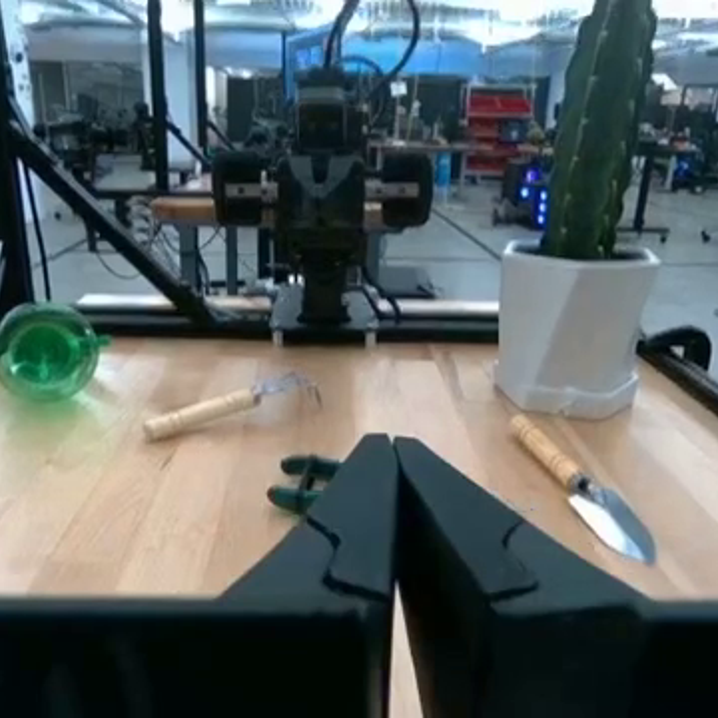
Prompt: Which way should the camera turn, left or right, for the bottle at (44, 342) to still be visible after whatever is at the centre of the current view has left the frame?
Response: Left

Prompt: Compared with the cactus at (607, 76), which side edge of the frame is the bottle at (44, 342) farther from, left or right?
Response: Right

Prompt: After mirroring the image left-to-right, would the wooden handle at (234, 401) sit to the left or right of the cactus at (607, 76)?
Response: Right

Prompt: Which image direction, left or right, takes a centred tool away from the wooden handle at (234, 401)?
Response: Right

